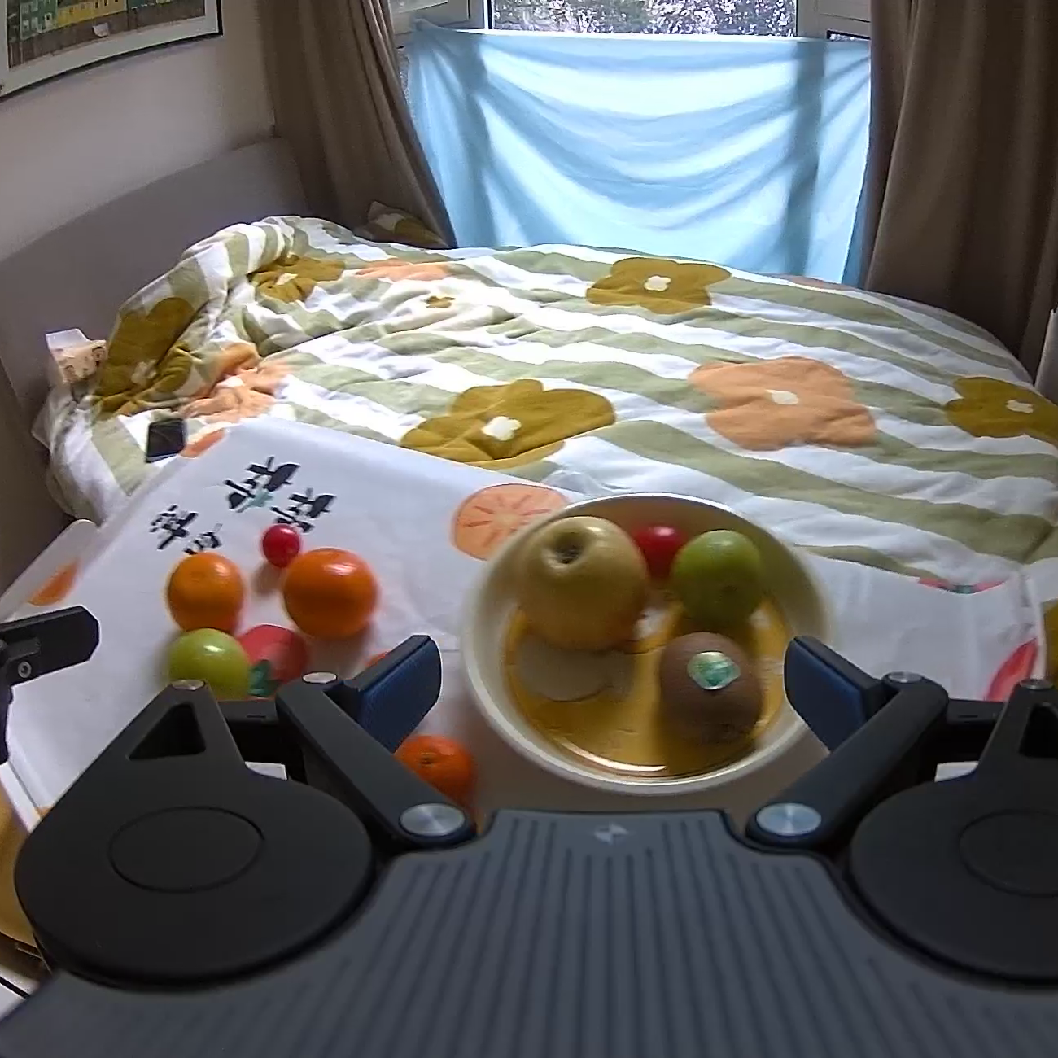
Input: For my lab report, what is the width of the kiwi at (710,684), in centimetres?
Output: about 4.7 centimetres
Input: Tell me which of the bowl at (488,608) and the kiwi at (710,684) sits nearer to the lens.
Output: the kiwi
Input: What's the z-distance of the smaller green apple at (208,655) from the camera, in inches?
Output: about 10.8 inches
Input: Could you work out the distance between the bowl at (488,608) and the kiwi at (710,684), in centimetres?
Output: about 13.1 centimetres
